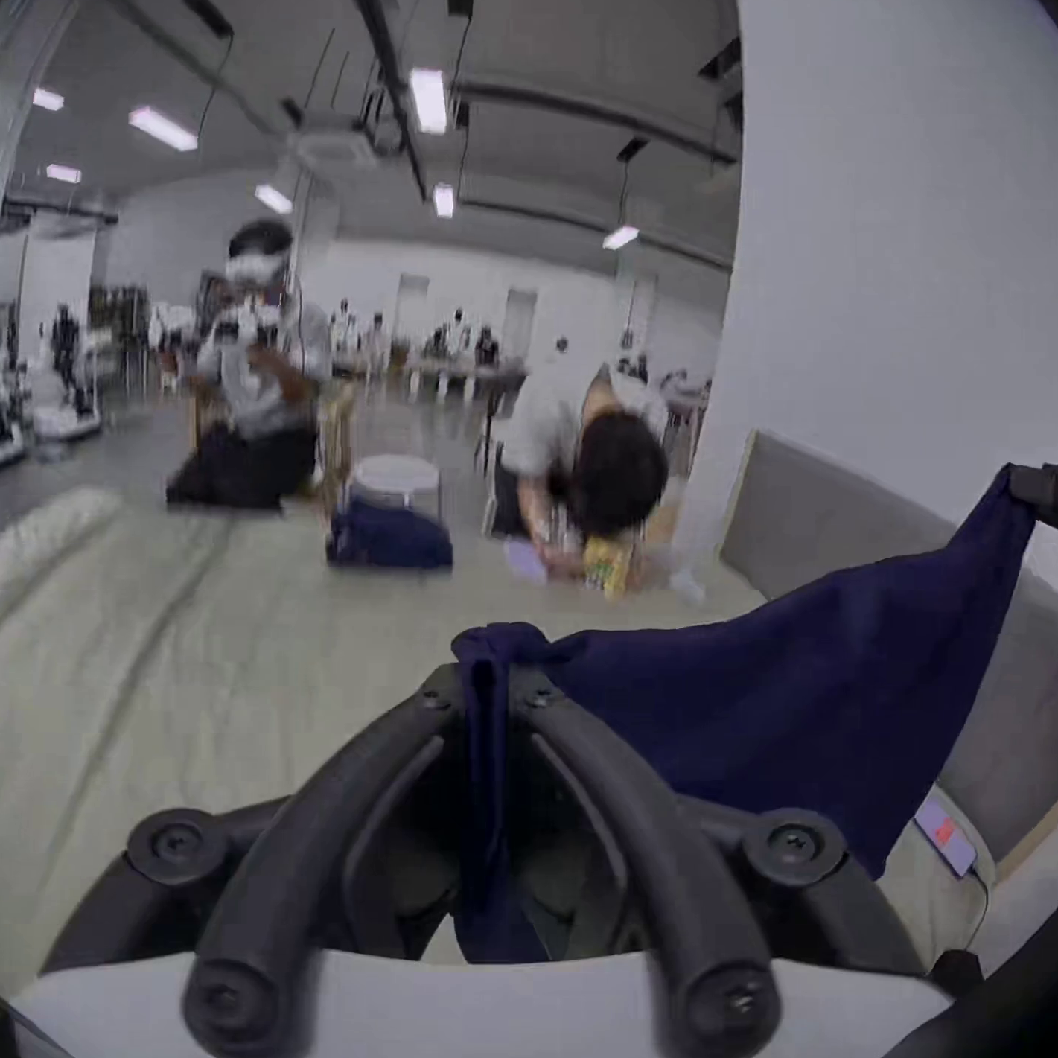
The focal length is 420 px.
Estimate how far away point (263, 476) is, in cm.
108.4
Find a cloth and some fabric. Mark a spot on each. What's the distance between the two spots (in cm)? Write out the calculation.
Cloth: pixel (229, 469), depth ≈ 103.8 cm
Fabric: pixel (368, 537), depth ≈ 81.7 cm
Gap in the image plane ≈ 50.4 cm
Depth gap = 103.8 - 81.7 = 22.1 cm
Distance = √(gap in the image plane² + depth gap²) = √(50.4² + 22.1²) = 55.0 cm
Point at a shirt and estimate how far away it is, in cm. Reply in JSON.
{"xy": [542, 433], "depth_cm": 101.8}
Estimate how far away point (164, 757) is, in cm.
34.1
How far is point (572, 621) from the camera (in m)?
0.77
